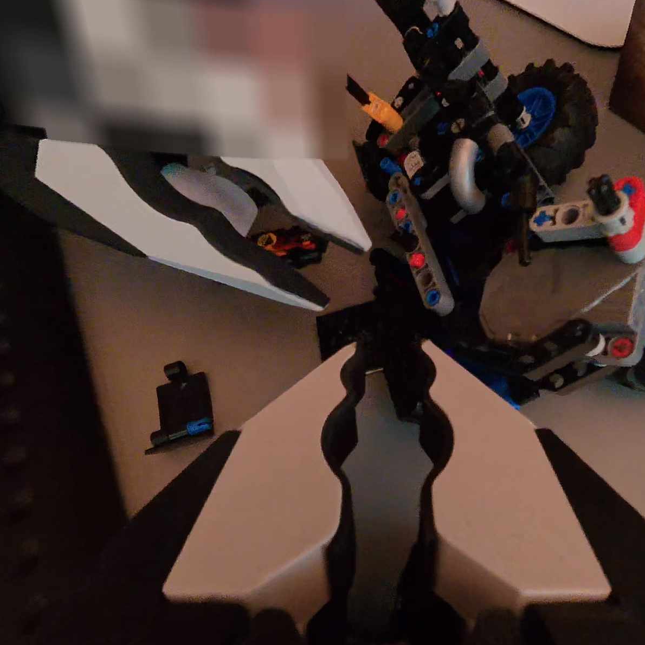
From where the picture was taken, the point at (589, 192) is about 102mm away.
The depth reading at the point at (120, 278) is 281mm.
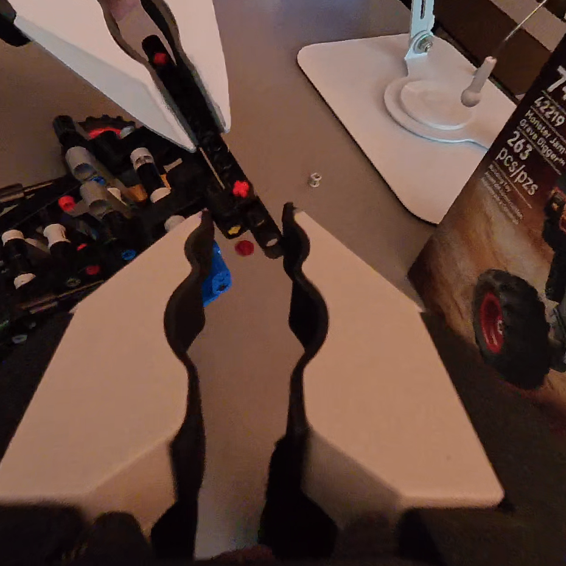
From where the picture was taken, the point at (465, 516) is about 65mm away.
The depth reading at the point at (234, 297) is 284mm.
